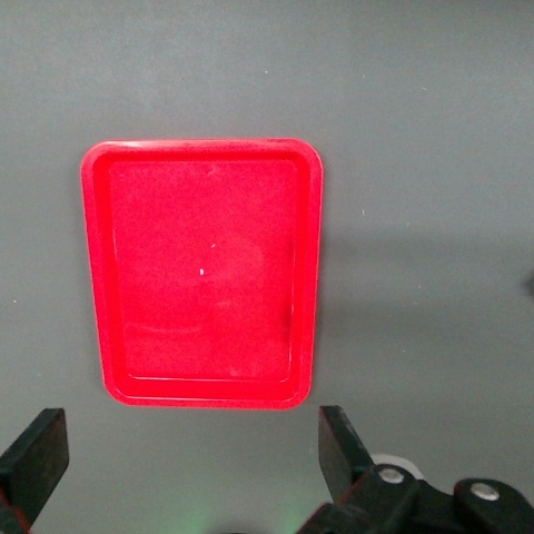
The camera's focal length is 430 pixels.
Q1. Is the red tray at x=95, y=279 leftward or rightward of the gripper?
A1. Left.

Q2. if the hand moves 10cm straight ahead, does it still fall short of the red tray at x=95, y=279
(yes/no)
A2. Yes.

Q3. How should the TCP move vertically in its camera image, up or down, to point straight at the red tray at x=95, y=279?
A3. Up.

